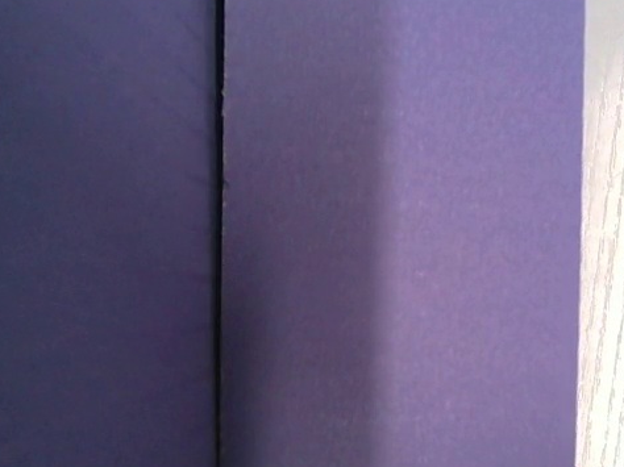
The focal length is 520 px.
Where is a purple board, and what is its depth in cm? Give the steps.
Pixel: (404, 112)
Edge pixels: (222, 293), (576, 296)
Size in pixels = √((576 - 222)² + (296 - 293)²) = 354 px
Real size ≈ 3.9 cm
Depth = focal length × real size / size in pixels = 520 × 3.9 / 354 = 5.7 cm
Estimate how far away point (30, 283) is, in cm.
4.8
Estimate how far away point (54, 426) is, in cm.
4.9
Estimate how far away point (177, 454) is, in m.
0.054
